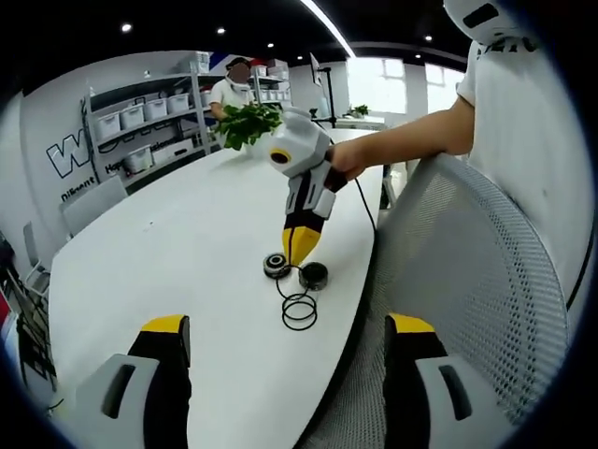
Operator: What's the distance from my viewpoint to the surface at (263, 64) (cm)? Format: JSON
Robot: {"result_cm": 335.6}
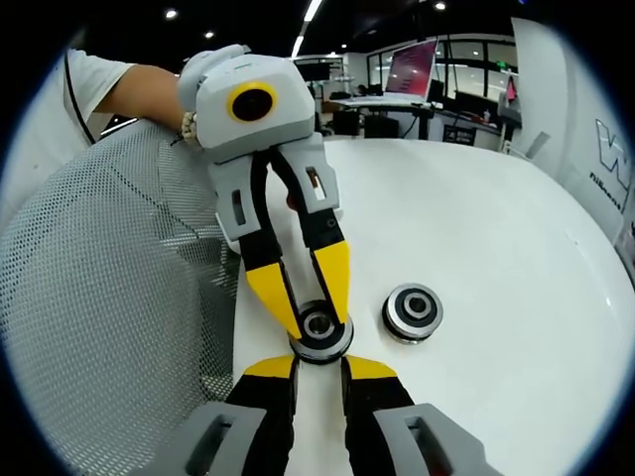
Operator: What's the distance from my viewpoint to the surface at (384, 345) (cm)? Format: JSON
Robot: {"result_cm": 13.1}
